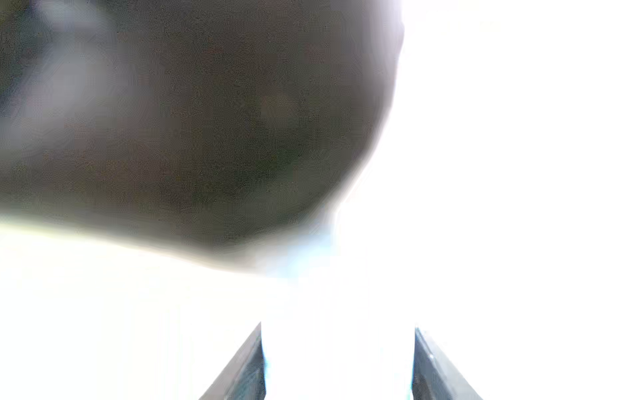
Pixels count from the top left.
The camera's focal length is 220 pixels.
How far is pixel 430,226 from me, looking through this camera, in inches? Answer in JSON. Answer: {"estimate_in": 6.0}
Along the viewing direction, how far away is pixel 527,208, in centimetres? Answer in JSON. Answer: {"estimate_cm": 14.5}
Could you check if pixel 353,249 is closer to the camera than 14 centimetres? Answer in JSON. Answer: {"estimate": true}
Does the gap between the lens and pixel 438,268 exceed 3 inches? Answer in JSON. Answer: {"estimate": true}
